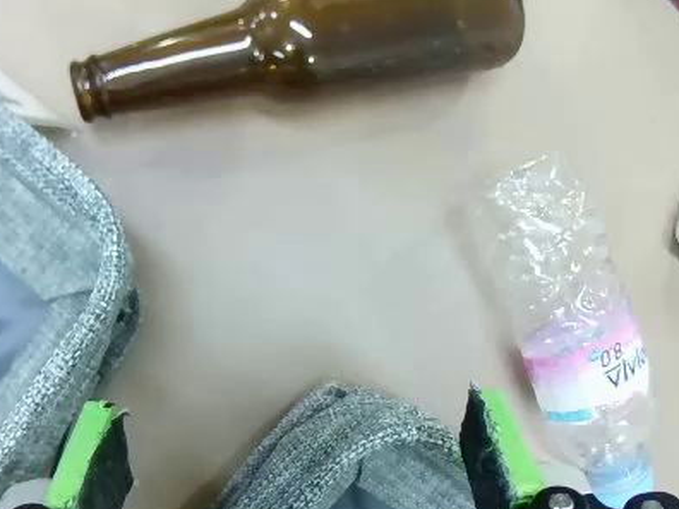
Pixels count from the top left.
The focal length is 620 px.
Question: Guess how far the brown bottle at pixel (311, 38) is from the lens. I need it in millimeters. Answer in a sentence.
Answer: The brown bottle at pixel (311, 38) is at a depth of 227 millimeters.

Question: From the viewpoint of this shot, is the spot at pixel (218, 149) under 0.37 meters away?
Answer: Yep

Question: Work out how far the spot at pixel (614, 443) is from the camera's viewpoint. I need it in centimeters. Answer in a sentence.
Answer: The distance from the camera to the spot at pixel (614, 443) is 24.9 centimeters.

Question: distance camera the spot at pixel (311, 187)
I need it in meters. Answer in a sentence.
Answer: The range from the camera to the spot at pixel (311, 187) is 0.271 meters.

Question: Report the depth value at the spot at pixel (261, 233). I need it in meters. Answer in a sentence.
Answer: The spot at pixel (261, 233) has a depth from the camera of 0.264 meters.

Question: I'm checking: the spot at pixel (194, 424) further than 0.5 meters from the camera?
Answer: Nope

